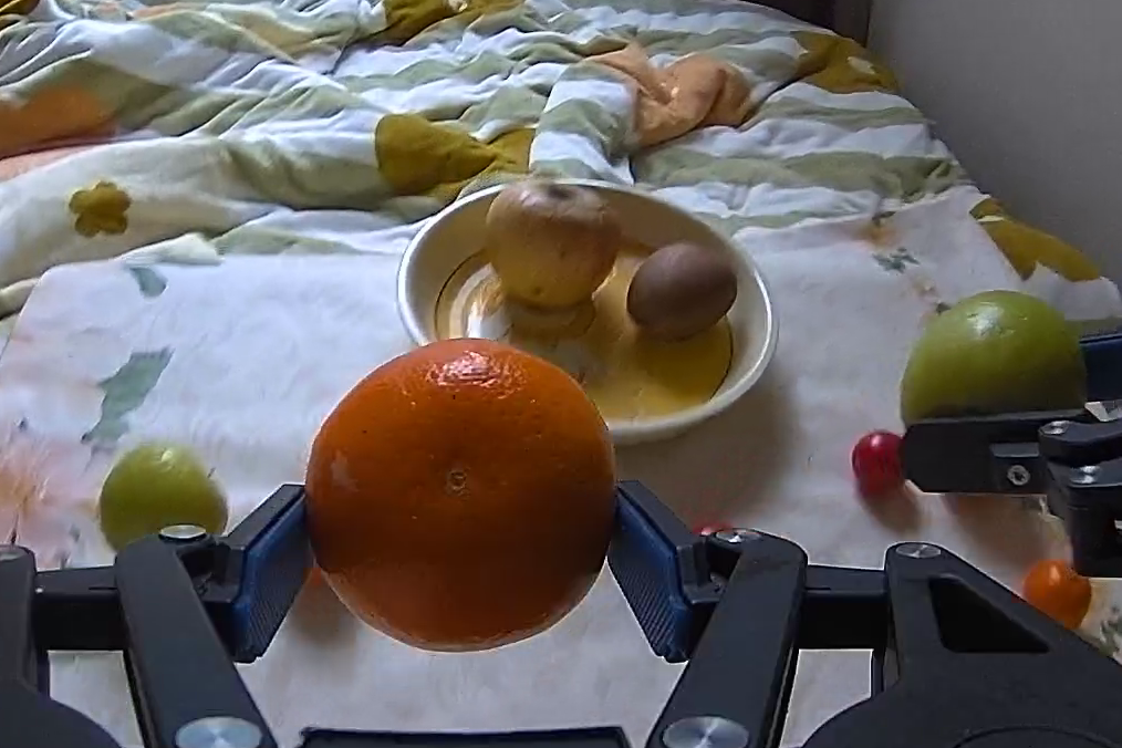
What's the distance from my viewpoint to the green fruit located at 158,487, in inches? Roughly 12.0 inches from the viewpoint.
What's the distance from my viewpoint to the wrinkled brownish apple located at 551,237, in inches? Roughly 16.0 inches from the viewpoint.
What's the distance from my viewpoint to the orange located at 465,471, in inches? Roughly 4.8 inches from the viewpoint.
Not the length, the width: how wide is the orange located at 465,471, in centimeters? Probably around 4.9 centimeters.
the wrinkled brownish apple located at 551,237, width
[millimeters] Around 67 millimeters, I'd say.
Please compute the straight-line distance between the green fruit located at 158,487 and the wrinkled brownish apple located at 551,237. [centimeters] The distance is about 21.9 centimeters.
